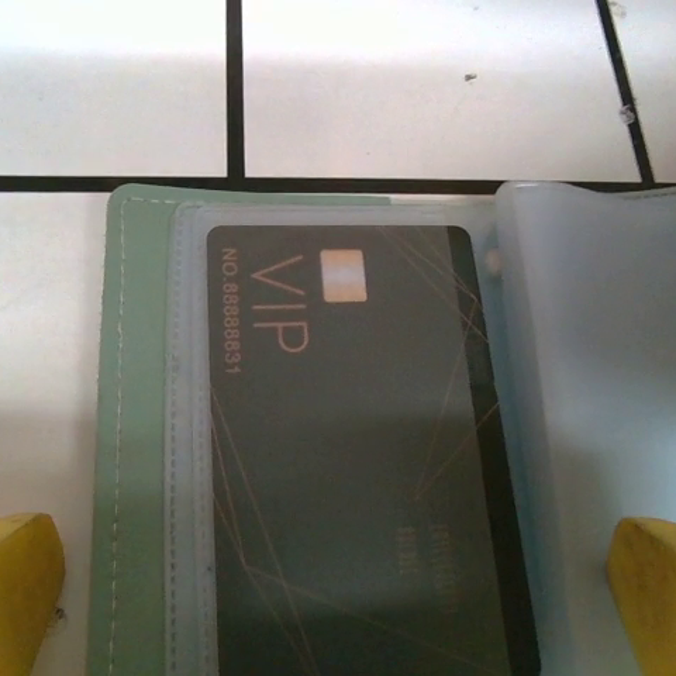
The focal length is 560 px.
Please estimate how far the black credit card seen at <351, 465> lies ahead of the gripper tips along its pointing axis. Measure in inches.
0.3 in
